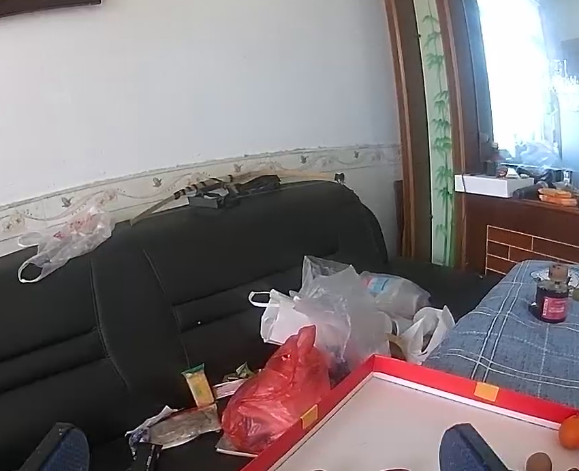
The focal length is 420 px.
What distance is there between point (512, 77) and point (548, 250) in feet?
2.404

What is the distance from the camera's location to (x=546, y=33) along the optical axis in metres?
1.254

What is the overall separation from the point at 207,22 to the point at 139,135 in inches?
18.79

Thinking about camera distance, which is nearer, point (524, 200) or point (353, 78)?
point (524, 200)

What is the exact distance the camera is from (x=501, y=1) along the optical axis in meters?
1.380

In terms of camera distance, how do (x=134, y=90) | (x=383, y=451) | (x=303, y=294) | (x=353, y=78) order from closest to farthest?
(x=383, y=451), (x=303, y=294), (x=134, y=90), (x=353, y=78)

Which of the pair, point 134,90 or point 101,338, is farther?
point 134,90

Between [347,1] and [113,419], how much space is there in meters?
1.849

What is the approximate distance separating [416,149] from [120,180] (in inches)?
44.36

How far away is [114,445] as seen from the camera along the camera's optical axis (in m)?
0.829

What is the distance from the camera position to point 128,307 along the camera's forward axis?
38.39 inches

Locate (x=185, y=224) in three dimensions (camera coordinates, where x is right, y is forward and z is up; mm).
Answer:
(-289, 1158, 34)

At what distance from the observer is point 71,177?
112.2 cm

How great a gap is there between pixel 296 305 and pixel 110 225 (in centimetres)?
52.3

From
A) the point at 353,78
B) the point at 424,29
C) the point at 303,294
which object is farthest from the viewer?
the point at 353,78

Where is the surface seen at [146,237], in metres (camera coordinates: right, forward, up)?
(-0.378, 1.073, 0.001)

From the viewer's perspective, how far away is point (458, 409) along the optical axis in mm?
381

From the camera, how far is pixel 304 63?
1.597m

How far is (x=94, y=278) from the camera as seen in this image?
0.949 m

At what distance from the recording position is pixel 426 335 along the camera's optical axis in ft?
3.510

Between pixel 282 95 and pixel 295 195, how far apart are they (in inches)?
17.00

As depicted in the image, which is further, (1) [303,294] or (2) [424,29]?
(2) [424,29]

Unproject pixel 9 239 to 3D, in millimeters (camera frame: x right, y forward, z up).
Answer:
(-787, 1006, 18)
